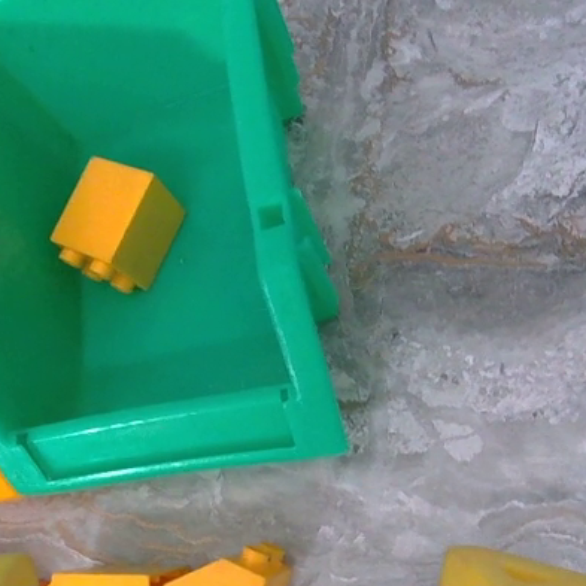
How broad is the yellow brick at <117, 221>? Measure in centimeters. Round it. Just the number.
4
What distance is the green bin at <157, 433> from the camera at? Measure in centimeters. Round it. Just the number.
19
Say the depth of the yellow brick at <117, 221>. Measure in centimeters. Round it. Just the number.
22
